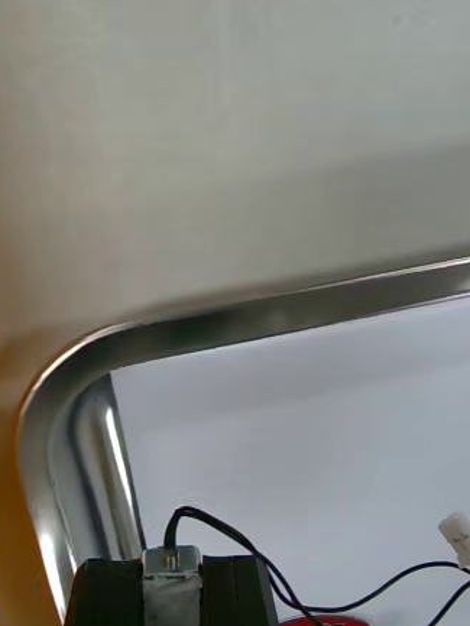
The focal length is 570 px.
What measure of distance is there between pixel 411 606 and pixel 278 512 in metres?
0.079

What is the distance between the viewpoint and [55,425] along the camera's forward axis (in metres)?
0.150

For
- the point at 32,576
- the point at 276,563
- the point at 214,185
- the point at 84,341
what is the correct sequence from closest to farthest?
the point at 84,341
the point at 214,185
the point at 32,576
the point at 276,563

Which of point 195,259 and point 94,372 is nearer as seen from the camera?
point 94,372

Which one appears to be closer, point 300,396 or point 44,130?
point 44,130

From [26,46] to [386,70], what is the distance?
10.4 cm

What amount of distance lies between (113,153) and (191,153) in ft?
0.075

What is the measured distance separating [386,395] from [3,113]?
6.04 inches

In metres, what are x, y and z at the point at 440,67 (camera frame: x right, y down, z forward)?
(0.061, -0.074, 0.176)

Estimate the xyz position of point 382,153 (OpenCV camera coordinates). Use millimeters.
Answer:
(45, -49, 180)

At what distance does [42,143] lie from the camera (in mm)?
155

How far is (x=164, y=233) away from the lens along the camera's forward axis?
171 millimetres

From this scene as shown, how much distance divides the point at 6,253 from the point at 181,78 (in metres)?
0.071

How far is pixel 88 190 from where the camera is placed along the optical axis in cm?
16.2

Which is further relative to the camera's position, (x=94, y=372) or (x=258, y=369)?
(x=258, y=369)

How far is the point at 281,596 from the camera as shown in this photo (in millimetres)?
220

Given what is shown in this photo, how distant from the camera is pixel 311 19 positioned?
163mm

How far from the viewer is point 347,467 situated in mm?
210

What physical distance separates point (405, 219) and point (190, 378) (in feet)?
0.283

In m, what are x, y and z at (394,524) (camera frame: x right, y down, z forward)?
(0.060, 0.080, 0.223)

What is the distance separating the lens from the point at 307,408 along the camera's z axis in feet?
0.652

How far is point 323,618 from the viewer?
0.228 m

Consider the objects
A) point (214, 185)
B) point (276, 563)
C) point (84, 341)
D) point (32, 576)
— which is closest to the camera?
point (84, 341)
